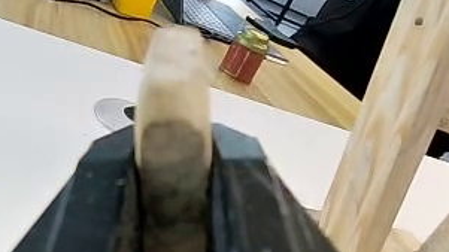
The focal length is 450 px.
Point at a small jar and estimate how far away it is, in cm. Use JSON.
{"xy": [248, 49], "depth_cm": 62.4}
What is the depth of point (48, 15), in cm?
54.4
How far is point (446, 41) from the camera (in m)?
0.200
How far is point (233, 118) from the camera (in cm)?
47.7
